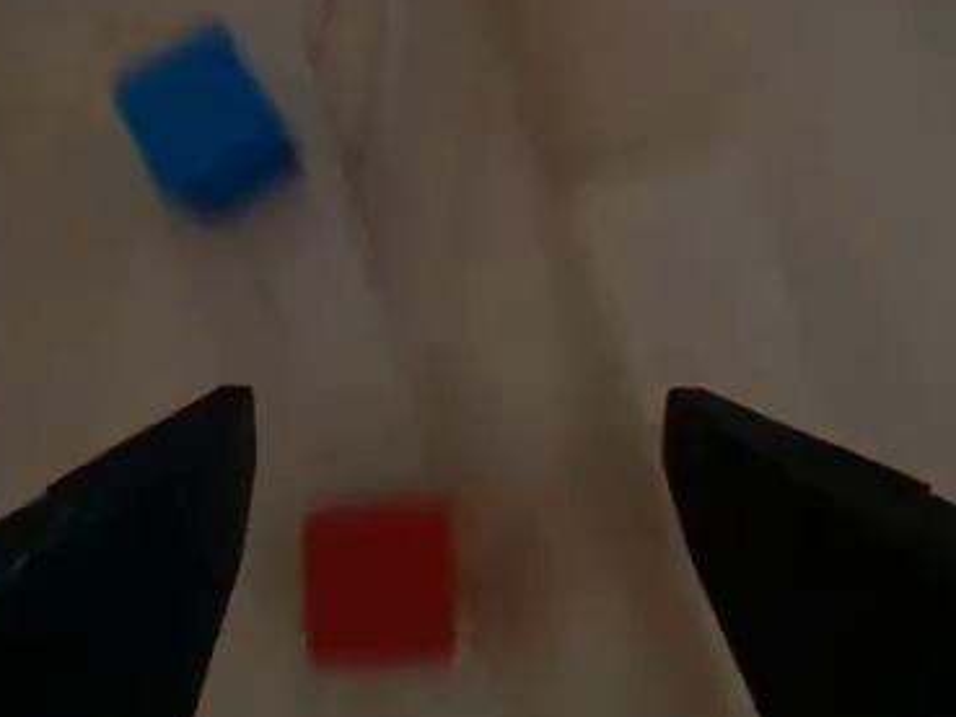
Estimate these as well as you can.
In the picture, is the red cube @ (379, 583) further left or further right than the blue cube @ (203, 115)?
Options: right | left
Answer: right
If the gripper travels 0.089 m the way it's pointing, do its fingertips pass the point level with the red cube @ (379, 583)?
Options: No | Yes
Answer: Yes
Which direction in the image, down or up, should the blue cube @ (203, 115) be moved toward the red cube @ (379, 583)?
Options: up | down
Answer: down
